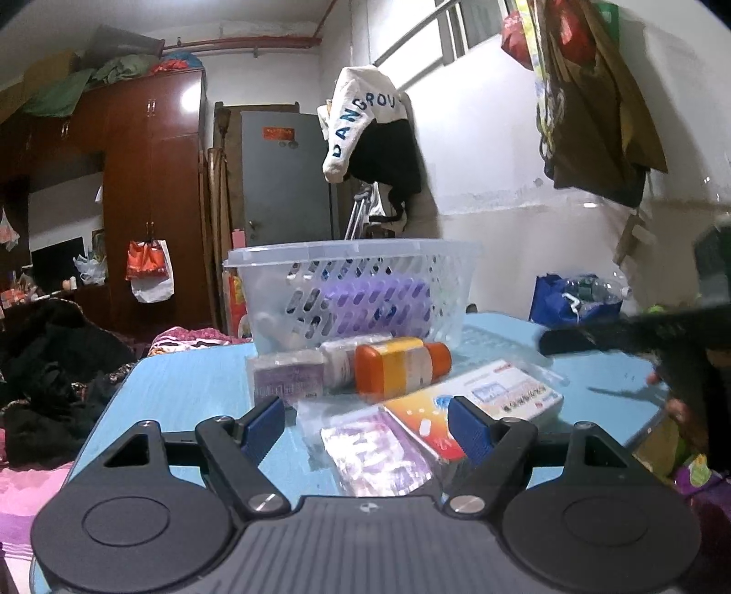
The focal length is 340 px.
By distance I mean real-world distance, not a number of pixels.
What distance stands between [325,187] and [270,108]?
0.936 metres

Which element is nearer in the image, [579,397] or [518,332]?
[579,397]

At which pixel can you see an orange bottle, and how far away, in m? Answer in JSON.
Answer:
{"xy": [402, 366], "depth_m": 0.261}

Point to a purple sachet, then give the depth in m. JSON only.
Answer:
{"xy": [374, 452], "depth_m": 0.160}

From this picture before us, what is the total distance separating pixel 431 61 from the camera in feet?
3.885

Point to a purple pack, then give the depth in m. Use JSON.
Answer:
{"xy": [380, 305], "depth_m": 0.340}

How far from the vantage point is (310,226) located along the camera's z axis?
2745 mm

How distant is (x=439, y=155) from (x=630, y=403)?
1.339m

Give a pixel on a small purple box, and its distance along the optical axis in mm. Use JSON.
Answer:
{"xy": [283, 379], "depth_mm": 258}

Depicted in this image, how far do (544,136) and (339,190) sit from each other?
7.785 ft

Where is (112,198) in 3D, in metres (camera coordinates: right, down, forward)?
(-1.809, -0.904, 1.803)

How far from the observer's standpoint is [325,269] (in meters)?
0.301

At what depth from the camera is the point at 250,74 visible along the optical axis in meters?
2.376

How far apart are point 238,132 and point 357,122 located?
1.727 metres

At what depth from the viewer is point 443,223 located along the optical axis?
1.373m

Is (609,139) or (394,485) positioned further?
(609,139)

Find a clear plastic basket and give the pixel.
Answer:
(438, 256)

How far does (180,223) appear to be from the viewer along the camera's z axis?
2.059 meters

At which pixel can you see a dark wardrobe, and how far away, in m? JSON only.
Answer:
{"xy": [145, 206], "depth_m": 1.925}

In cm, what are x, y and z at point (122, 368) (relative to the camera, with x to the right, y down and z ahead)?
(-89.8, 15.6, 101.6)

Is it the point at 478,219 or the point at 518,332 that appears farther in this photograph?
the point at 478,219

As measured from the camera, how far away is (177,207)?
6.637 ft

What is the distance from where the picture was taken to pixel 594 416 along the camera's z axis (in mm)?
224
